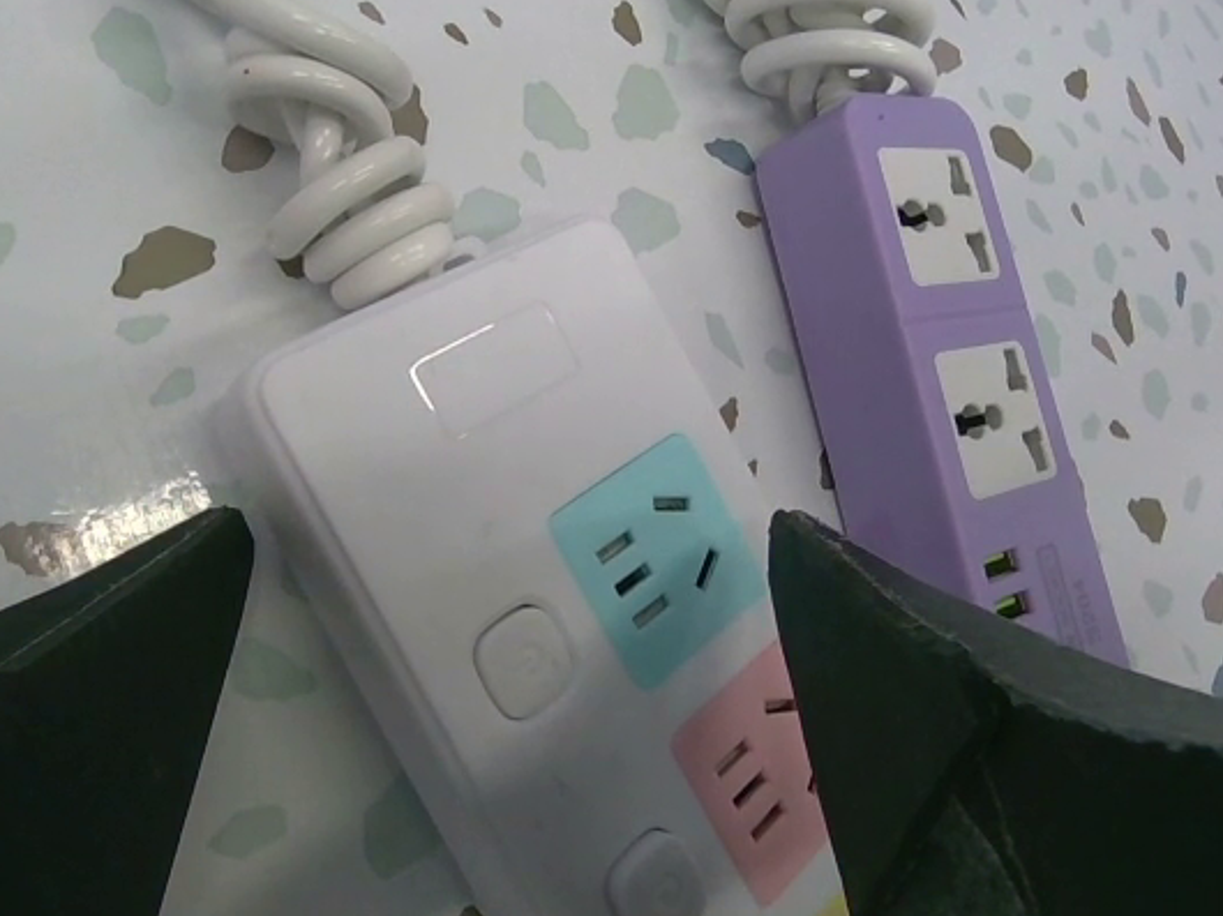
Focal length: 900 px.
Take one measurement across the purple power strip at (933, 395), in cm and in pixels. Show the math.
Real size ≈ 5.7 cm
Edge pixels: (820, 425), (1044, 366)
Size in pixels = √((1044 - 820)² + (425 - 366)²) = 232 px
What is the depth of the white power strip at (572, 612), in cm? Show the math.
Real size ≈ 7.6 cm
Edge pixels: (378, 718), (762, 510)
Size in pixels = √((762 - 378)² + (718 - 510)²) = 437 px
Depth = focal length · real size / size in pixels = 900 · 7.6 / 437 = 15.7 cm
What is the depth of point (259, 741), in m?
0.147
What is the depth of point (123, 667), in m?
0.106
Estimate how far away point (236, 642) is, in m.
0.149
